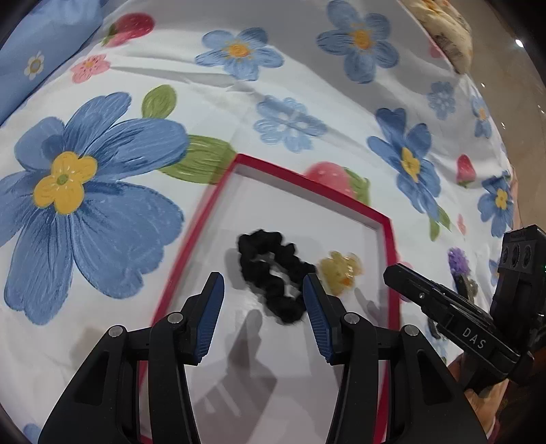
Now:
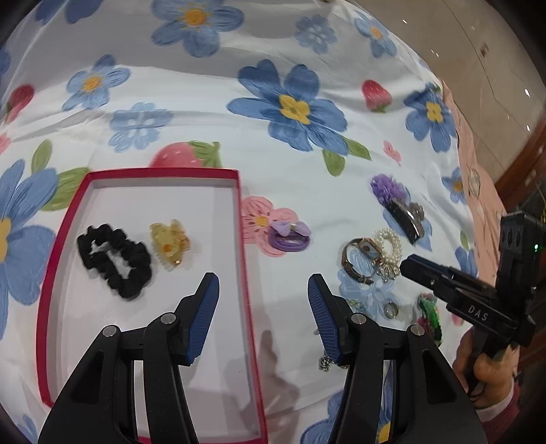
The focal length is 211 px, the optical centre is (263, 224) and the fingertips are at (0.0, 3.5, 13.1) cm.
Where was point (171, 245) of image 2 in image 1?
[349, 279]
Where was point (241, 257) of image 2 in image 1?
[392, 308]
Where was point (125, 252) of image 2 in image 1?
[297, 273]
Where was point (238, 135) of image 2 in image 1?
[378, 177]
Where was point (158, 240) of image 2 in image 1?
[338, 269]
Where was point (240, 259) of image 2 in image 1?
[390, 309]
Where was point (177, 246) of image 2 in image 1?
[353, 281]
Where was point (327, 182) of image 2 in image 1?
[427, 246]
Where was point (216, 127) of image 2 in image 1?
[361, 161]
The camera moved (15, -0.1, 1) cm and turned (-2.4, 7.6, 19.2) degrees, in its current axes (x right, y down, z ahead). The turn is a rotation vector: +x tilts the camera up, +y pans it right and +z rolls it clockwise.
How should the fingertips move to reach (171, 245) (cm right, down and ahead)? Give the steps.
In image 1: (349, 279)
Lens distortion: too large to triangulate
Depth by eye ≈ 18.2 cm
Right of the camera ≈ -8.5 cm
Down from the camera ≈ 1.9 cm
Offset = (right, down, depth) − fingertips = (-8.5, 1.9, 18.2) − (0.0, 3.5, 13.1) = (-8.5, -1.6, 5.1) cm
If I closed now, would that point be between the fingertips? no
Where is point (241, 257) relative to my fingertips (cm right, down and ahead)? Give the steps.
In image 1: (392, 308)
Lens distortion: too large to triangulate
Depth by eye ≈ 20.1 cm
Right of the camera = (x − centre x) × depth / focal length = (241 − 263) × 20.1 / 211 = -2.1 cm
Down from the camera = (y − centre y) × depth / focal length = (257 − 224) × 20.1 / 211 = 3.1 cm
Offset = (right, down, depth) − fingertips = (-2.1, 3.1, 20.1) − (0.0, 3.5, 13.1) = (-2.1, -0.4, 7.0) cm
If I closed now, would that point be between the fingertips? no
